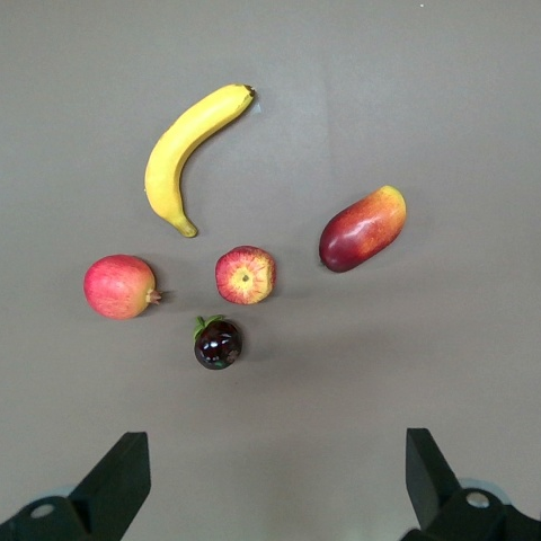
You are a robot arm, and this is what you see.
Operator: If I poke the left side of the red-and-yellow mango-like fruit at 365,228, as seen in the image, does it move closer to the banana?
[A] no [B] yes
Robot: [A]
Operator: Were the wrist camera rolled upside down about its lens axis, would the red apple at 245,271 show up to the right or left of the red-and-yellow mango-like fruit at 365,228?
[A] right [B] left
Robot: [A]
